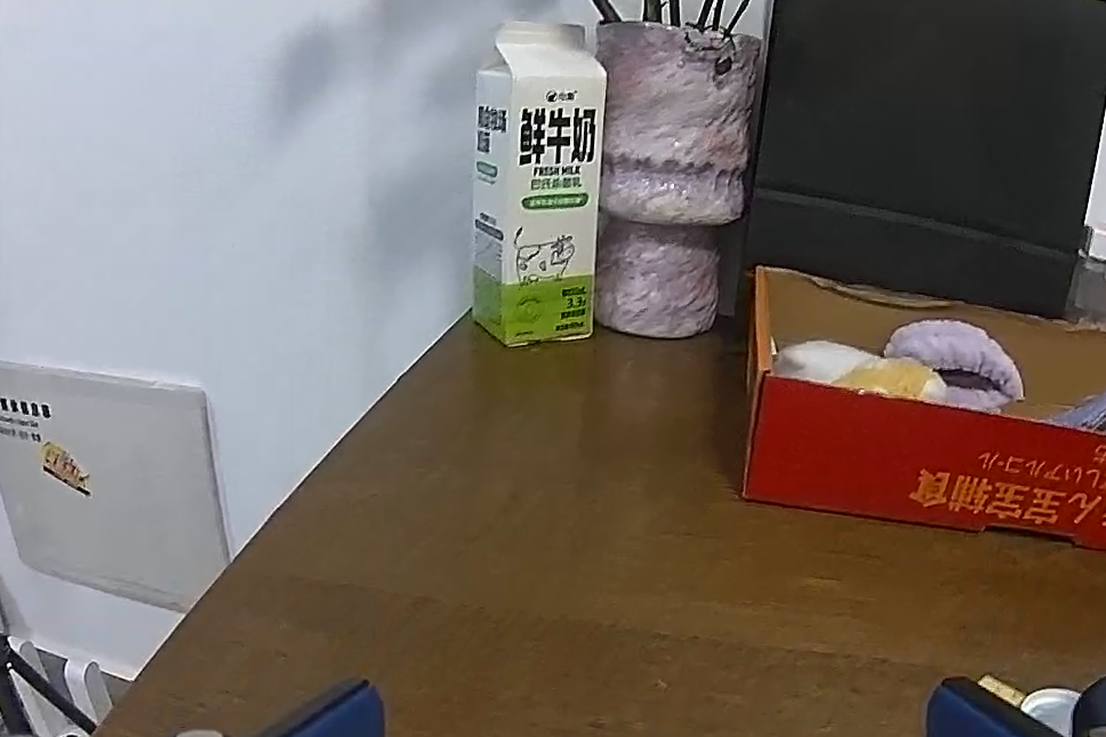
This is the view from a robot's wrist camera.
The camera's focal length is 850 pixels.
<question>Splitting the image down the middle and listing items per half, on which half's list, right or left, does the red cardboard box at x=834, y=449 not appear?</question>
<answer>Left</answer>
<question>The red cardboard box at x=834, y=449 would linger in the frame longest under a pan in which direction, right or left?</question>
<answer>Right</answer>
